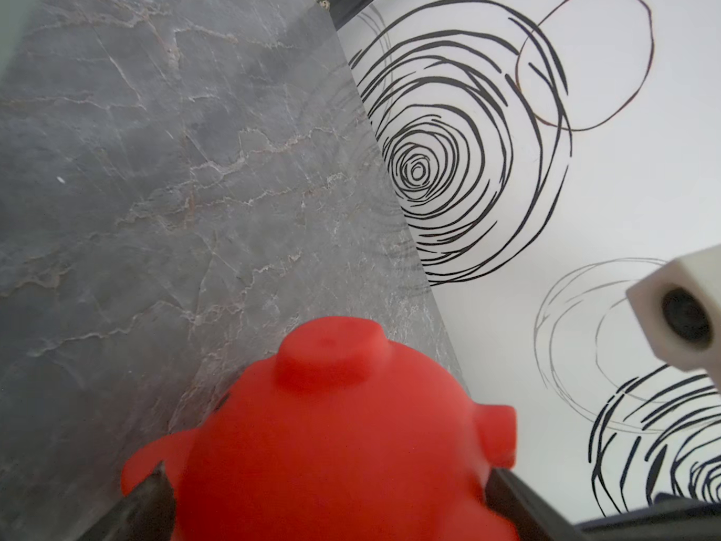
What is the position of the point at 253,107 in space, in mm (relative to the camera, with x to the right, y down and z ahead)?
(-72, -101, 231)

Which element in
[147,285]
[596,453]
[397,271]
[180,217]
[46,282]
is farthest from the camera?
[596,453]

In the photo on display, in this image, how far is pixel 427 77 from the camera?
448 mm

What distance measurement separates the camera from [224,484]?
76 mm

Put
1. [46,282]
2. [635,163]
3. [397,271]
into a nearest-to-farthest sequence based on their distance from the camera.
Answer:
[46,282] → [397,271] → [635,163]

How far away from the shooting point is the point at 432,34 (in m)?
0.435

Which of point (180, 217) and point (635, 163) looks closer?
point (180, 217)

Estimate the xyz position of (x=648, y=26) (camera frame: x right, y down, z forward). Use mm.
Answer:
(268, -215, 368)

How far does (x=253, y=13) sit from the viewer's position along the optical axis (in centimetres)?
26.5

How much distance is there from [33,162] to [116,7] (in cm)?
9.4

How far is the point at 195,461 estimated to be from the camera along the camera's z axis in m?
0.082

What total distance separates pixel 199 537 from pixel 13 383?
0.070m

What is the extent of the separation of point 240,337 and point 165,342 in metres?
0.038

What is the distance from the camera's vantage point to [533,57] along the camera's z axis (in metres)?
0.405

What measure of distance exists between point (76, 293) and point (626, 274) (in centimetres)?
49.3

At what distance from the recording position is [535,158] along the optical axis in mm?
425

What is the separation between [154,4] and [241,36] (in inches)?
2.77

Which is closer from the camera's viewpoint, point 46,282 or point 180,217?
point 46,282

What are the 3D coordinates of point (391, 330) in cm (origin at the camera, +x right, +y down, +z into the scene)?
(2.6, 5.1, 31.6)

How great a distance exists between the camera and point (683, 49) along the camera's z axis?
36.2cm

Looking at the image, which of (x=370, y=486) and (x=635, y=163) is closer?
(x=370, y=486)

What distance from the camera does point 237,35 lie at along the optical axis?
0.237m

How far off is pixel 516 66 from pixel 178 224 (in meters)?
0.407
